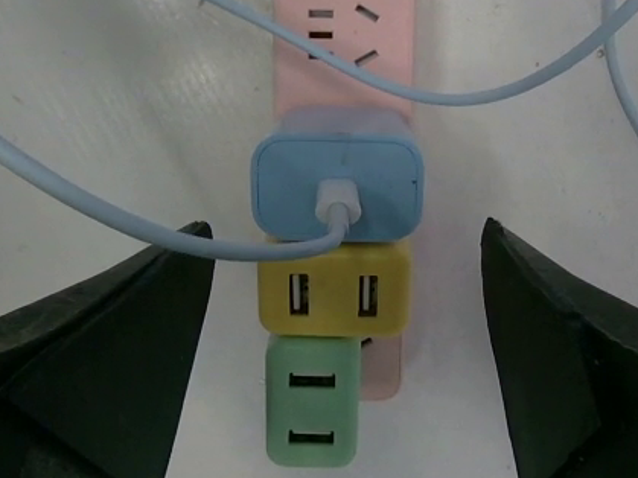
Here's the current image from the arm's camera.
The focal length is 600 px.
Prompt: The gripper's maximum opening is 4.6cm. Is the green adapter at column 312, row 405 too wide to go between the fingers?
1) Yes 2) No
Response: 2) No

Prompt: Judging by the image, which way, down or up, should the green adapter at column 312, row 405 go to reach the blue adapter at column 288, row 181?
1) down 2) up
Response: 2) up

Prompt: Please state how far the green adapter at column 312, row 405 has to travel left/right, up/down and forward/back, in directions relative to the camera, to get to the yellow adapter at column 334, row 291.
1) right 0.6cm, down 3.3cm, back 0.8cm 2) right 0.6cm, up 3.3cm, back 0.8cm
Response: 2) right 0.6cm, up 3.3cm, back 0.8cm

